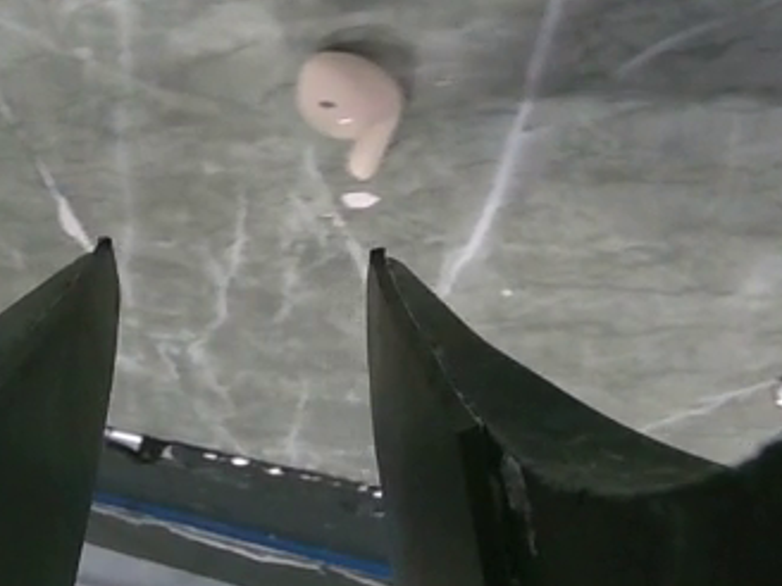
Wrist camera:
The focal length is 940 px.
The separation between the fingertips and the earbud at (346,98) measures 0.039 metres.
